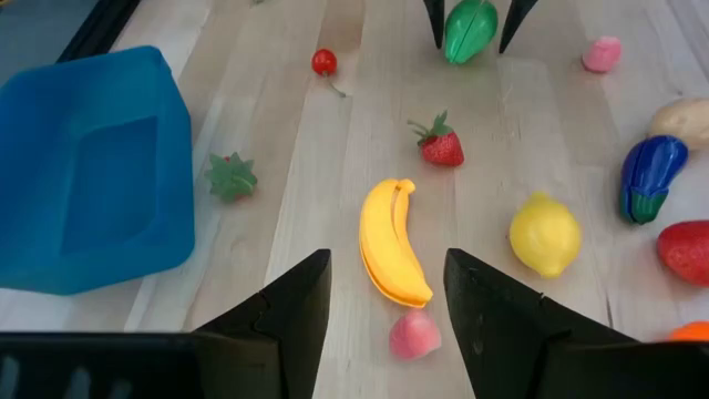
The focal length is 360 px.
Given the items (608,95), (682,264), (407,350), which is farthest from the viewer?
(608,95)

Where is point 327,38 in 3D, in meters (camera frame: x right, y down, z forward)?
(-0.033, -0.181, 0.393)

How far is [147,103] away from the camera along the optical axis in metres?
0.34

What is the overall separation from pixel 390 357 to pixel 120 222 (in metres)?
0.24

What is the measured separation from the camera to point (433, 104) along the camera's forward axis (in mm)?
336

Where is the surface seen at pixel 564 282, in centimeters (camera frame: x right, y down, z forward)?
(14.3, 5.5, 24.7)

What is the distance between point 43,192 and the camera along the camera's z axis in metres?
0.29

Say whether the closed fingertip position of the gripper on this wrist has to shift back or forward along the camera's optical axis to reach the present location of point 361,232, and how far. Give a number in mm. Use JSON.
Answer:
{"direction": "forward", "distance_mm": 141}

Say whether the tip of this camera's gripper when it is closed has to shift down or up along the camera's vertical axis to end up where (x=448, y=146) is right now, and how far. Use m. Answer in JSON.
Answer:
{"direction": "up", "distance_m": 0.063}

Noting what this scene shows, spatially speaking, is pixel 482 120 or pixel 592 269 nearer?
pixel 592 269

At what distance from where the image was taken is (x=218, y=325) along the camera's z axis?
62 millimetres

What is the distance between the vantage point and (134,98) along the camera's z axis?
334 mm

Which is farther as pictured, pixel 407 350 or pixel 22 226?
pixel 22 226

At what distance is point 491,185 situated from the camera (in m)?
0.29

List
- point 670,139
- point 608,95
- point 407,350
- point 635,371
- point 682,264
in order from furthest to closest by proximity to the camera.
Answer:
point 608,95, point 670,139, point 682,264, point 407,350, point 635,371

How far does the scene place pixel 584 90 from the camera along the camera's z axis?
0.33 meters

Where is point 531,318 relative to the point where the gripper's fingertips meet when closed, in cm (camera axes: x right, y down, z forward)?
(2.1, 0.2, -4.6)

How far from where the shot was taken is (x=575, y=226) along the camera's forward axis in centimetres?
22.8

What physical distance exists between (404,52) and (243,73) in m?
0.17

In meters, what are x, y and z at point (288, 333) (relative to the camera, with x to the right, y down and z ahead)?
(-0.012, 0.023, 0.063)

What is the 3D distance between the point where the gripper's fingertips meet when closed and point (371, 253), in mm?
131

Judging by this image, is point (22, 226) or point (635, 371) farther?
point (22, 226)

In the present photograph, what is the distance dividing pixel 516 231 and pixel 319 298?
0.20 metres

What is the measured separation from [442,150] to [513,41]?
0.18 meters

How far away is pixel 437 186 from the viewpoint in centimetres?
29.1

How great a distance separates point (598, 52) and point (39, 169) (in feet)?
1.64

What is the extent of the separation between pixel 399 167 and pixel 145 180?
0.22 m
